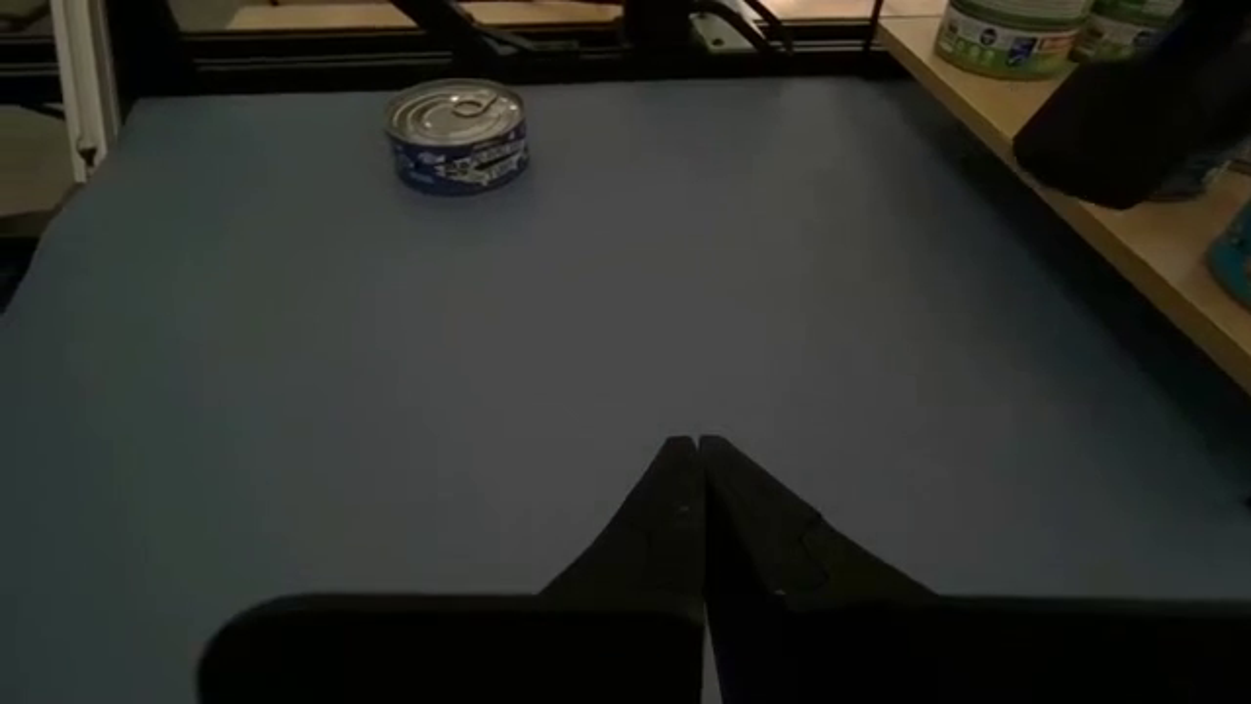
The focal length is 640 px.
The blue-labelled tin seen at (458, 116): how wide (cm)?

7.7 cm

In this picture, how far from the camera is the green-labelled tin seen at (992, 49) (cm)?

39.9 cm

